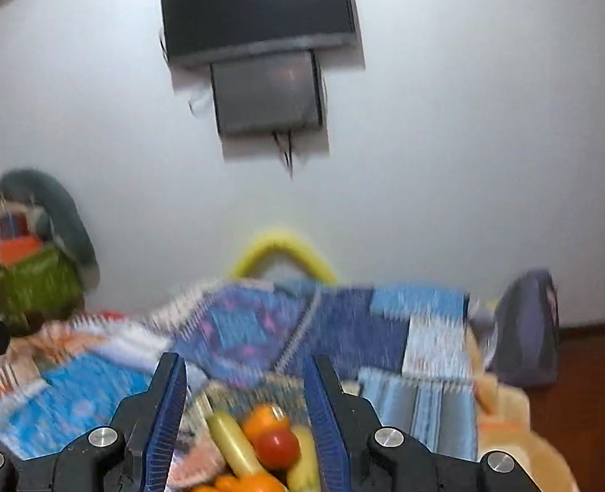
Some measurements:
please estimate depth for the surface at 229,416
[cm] 42 cm
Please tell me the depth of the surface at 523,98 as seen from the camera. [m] 1.26 m
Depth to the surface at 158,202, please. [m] 1.54 m
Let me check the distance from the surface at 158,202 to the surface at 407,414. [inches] 54 in
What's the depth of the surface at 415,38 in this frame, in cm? 125 cm
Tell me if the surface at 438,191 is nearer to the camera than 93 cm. no
